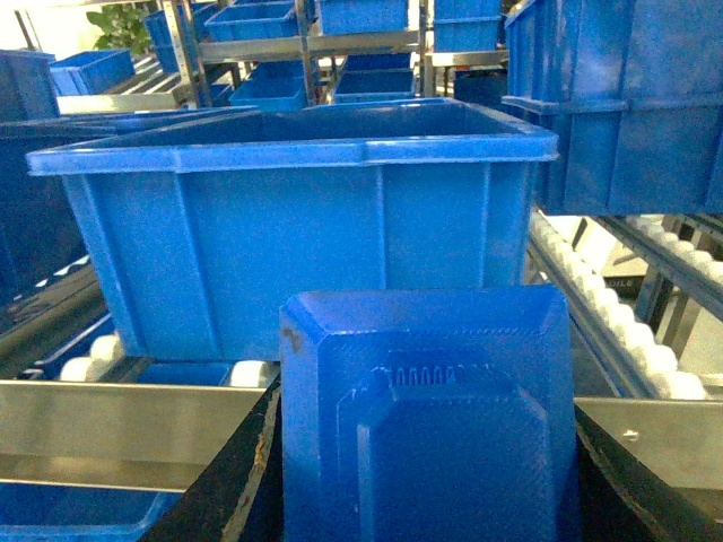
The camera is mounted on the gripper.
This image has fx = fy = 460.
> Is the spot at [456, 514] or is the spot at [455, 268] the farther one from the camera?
The spot at [455, 268]
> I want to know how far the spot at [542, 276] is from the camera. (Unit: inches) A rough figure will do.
~25 inches
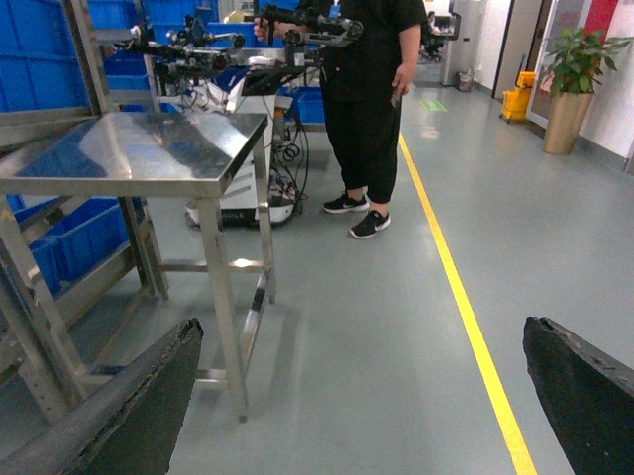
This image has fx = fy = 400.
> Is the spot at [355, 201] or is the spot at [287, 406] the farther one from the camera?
The spot at [355, 201]
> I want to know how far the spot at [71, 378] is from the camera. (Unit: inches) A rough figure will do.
~44 inches
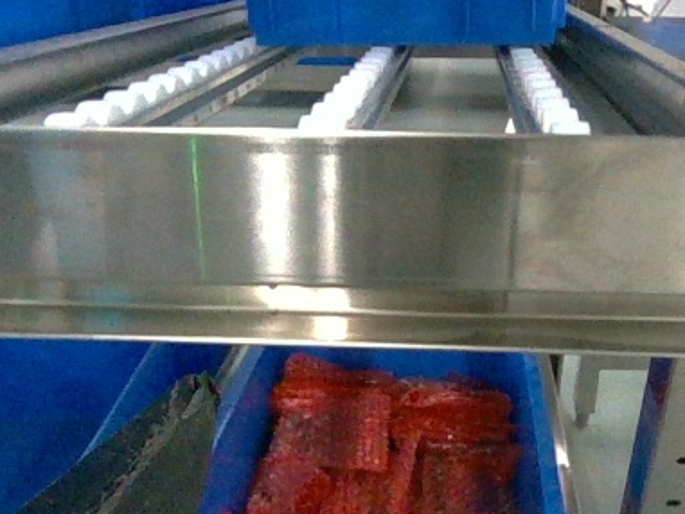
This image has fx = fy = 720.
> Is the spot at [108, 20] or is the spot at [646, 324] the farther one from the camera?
The spot at [108, 20]
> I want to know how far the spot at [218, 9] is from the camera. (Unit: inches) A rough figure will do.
~36 inches
